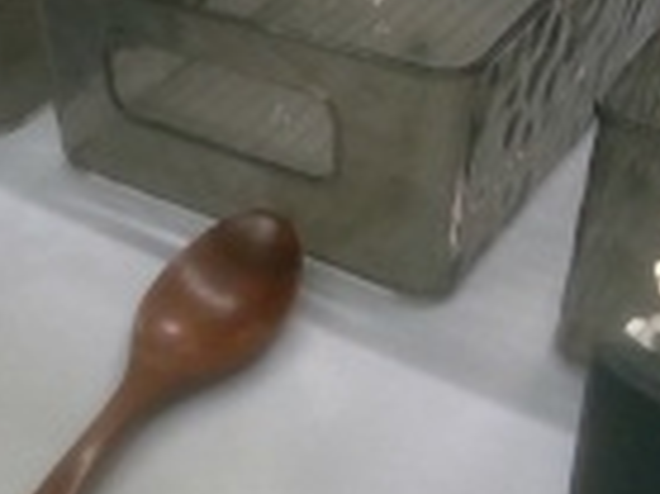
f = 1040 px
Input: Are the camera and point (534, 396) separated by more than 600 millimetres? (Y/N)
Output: N
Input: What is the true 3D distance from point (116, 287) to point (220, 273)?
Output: 43 millimetres
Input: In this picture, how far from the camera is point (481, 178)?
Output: 300 millimetres
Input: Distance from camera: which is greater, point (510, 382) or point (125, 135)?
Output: point (125, 135)
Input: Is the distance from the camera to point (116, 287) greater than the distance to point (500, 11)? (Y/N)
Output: N
